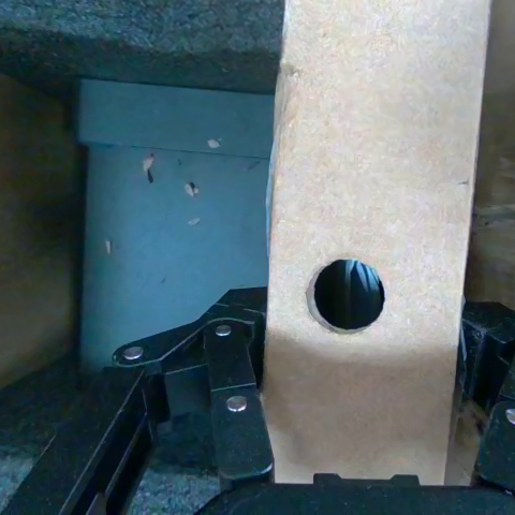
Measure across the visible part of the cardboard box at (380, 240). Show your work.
Real size ≈ 4.9 cm
Endpoints: (270, 231), (468, 248)
Size in the image = √((468 - 270)² + (248 - 231)²) = 199 px
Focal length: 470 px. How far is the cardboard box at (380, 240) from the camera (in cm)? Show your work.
Distance from the camera = focal length · real size / size in the image = 470 · 4.9 / 199 = 11.6 cm
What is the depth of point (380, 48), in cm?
11.1
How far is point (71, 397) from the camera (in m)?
0.322
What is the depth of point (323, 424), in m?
0.121
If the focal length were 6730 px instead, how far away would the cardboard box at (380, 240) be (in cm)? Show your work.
Distance from the camera = focal length · real size / size in the image = 6730 · 4.9 / 199 = 165.7 cm
